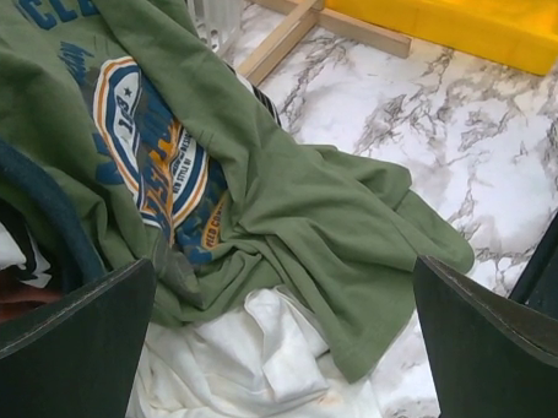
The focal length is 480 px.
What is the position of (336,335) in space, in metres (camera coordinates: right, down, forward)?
(0.045, 0.097, 0.368)

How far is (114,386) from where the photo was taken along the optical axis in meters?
0.121

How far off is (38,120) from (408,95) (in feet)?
1.416

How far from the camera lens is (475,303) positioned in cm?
9.8

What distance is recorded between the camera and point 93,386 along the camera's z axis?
0.110 metres

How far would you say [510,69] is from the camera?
581mm

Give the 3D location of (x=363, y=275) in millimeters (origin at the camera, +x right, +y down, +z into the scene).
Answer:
(73, 57, 409)

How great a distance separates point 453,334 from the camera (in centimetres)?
10.7

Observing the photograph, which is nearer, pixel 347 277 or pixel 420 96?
pixel 347 277

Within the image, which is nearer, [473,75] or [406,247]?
[406,247]

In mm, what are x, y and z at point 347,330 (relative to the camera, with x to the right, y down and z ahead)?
(55, 97, 380)

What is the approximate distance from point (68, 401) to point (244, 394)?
26.4cm

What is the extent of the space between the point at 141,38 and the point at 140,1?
28 mm

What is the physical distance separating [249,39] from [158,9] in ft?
0.762

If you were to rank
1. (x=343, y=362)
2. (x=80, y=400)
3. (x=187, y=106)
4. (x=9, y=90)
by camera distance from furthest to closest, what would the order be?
(x=187, y=106)
(x=343, y=362)
(x=9, y=90)
(x=80, y=400)

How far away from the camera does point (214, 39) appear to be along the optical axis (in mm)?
560

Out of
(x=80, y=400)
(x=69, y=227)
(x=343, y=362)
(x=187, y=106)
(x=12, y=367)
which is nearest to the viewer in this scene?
(x=12, y=367)

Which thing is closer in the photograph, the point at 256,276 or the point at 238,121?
the point at 256,276

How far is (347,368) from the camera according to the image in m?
0.357

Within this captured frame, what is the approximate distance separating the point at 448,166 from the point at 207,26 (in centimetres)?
30.1

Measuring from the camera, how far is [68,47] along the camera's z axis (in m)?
0.342

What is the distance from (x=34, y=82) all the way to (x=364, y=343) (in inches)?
11.33

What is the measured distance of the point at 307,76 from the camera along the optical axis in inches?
22.92
